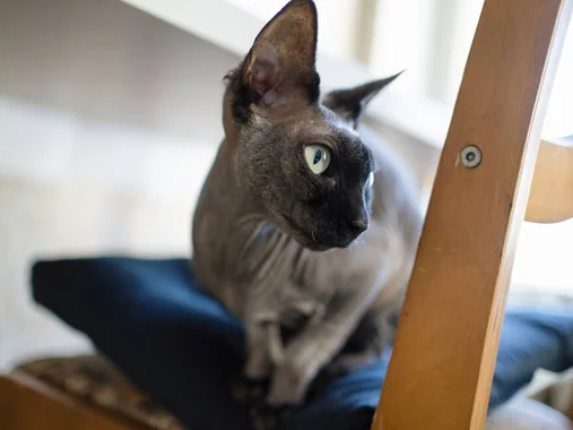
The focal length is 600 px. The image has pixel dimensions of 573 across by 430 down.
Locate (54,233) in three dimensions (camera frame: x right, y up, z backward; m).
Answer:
(-0.59, -0.05, -1.54)

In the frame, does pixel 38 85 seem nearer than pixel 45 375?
No

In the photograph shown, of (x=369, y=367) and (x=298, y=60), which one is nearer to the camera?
(x=298, y=60)

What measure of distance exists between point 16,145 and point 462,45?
107cm

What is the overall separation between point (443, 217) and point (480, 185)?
42 millimetres

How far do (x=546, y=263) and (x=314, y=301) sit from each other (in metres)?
0.78

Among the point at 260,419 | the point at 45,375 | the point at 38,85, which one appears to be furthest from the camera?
the point at 38,85

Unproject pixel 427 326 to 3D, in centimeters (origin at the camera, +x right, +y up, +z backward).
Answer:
(12, -10, -52)

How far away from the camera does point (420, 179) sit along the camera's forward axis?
1144mm

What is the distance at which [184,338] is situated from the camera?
2.74ft

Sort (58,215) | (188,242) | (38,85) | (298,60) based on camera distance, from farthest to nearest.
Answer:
(188,242) → (58,215) → (38,85) → (298,60)

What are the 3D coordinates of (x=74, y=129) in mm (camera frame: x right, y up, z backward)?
(-523, 210, -1481)

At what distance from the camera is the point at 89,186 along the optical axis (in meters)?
1.60

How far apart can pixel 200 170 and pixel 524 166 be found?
4.11ft

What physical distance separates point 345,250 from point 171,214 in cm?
116

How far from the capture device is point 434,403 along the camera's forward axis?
20.2 inches

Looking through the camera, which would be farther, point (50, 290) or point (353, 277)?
point (50, 290)

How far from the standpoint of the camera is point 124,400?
2.74ft

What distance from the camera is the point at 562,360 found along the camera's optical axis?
86cm

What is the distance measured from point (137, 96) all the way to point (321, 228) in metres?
0.71

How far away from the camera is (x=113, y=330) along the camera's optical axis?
2.85 ft

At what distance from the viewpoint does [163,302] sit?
934mm

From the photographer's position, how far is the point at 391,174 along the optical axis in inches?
33.7
